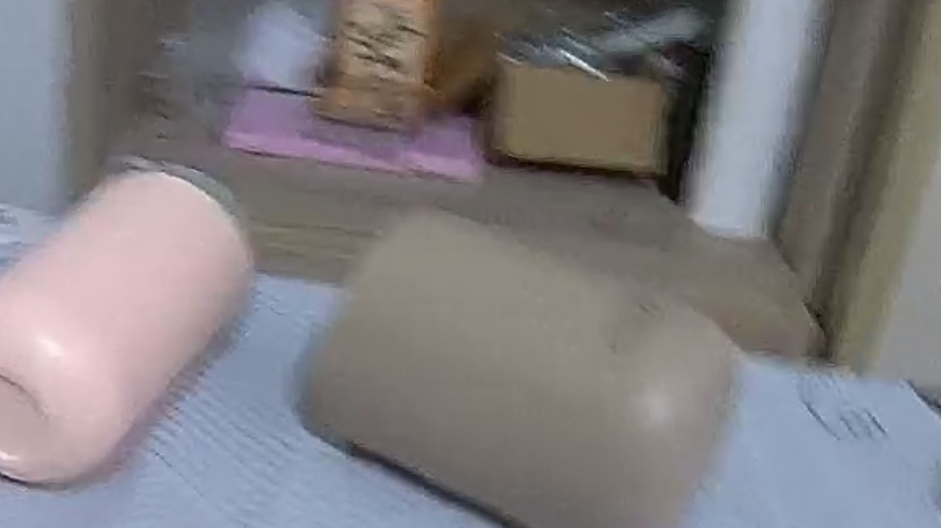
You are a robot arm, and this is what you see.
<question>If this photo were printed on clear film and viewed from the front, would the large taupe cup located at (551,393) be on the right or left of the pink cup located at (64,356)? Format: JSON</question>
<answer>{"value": "right"}</answer>
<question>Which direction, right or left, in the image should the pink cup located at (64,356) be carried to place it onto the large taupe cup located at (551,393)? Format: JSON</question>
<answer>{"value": "right"}</answer>
